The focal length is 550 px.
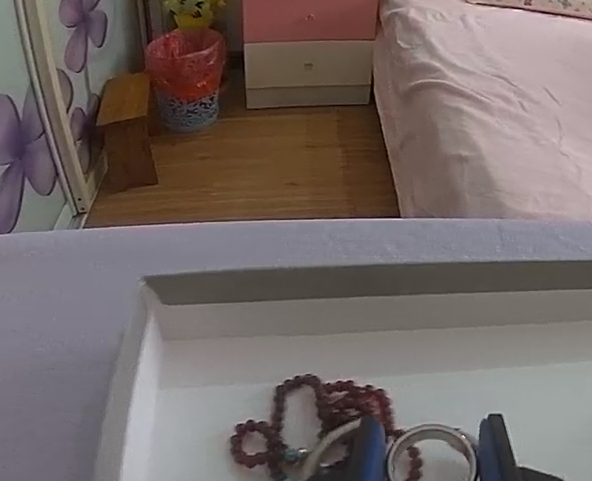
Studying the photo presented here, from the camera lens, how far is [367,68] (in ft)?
5.76

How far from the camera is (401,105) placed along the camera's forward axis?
127.8 cm

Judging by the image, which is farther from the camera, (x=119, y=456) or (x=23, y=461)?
(x=23, y=461)

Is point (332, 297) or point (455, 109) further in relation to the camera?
point (455, 109)

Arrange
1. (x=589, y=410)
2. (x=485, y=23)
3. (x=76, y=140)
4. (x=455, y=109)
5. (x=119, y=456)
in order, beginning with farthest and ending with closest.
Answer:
(x=76, y=140) → (x=485, y=23) → (x=455, y=109) → (x=589, y=410) → (x=119, y=456)

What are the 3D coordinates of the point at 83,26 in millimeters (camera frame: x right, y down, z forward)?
(-644, -617, 1419)

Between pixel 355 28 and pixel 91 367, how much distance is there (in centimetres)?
165.5

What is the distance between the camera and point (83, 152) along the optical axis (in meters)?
1.49

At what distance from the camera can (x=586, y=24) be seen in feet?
4.51

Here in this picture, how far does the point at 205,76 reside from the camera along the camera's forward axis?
65.85 inches

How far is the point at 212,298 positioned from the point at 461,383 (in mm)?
96

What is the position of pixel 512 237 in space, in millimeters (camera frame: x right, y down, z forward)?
(104, -2, 249)

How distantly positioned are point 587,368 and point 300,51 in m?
1.68

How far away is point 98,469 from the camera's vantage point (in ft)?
0.46

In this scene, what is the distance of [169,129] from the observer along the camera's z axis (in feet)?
5.79

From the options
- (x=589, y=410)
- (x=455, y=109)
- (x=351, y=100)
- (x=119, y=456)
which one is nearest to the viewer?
(x=119, y=456)

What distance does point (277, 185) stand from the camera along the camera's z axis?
5.033 ft

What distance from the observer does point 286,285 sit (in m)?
0.20

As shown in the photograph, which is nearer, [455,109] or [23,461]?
[23,461]

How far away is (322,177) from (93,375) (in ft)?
4.52

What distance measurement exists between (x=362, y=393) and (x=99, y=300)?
0.414 ft

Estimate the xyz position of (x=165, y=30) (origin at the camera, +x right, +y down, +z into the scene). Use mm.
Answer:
(-520, -781, 1916)

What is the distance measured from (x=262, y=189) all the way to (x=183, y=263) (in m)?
1.28
